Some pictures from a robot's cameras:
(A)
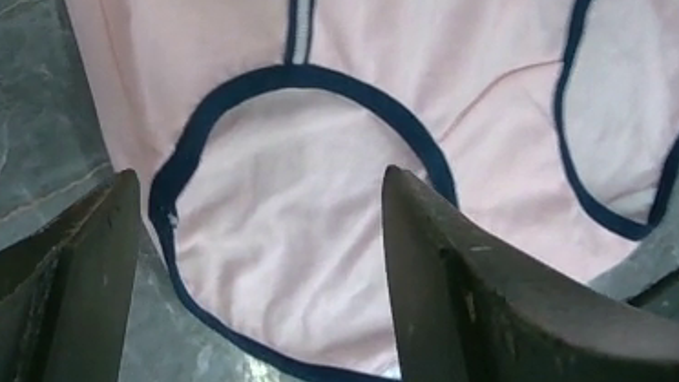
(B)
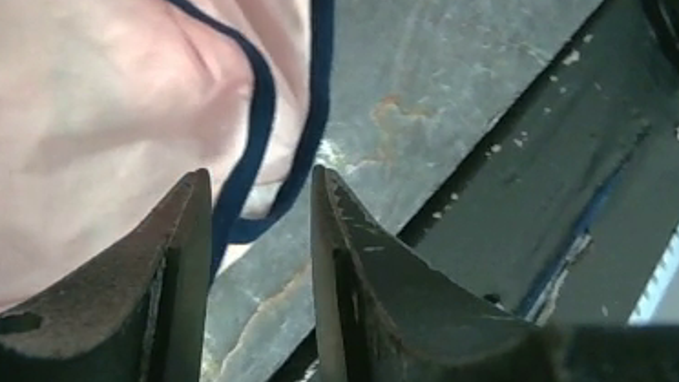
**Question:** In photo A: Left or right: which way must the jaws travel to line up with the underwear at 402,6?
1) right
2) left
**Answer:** 1

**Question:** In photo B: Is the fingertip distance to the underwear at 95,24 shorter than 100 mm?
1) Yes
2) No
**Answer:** 1

